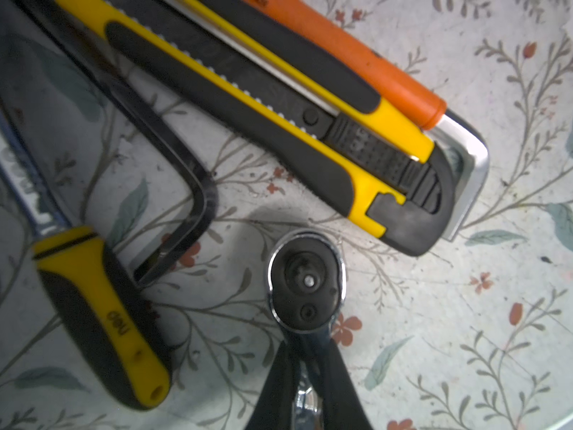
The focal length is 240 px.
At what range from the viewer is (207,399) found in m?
0.109

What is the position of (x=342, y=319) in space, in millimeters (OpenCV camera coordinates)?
(26, 43, 105)

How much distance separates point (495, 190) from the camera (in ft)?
0.324

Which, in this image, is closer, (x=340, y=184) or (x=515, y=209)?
(x=340, y=184)

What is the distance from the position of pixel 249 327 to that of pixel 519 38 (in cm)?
15.8

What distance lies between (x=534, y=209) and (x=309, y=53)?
0.386 feet

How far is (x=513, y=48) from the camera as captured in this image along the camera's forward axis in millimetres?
91

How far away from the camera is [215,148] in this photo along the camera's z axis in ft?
0.307

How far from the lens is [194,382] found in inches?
4.22

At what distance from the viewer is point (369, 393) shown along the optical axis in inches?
4.38

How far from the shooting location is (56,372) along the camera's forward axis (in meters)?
0.105

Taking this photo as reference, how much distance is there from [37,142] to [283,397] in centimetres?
11.4

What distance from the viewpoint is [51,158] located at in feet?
0.306

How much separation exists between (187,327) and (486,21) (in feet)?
0.547

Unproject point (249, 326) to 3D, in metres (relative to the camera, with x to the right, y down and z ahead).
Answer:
(-0.015, 0.044, 0.104)

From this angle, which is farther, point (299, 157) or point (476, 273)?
point (476, 273)

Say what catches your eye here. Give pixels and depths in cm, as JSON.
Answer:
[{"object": "yellow utility knife", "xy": [297, 111], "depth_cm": 8.1}, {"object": "orange knife", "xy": [353, 63], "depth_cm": 8.1}, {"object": "ratchet", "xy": [306, 285], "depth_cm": 7.6}, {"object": "black hex key", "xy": [170, 149], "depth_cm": 8.6}]
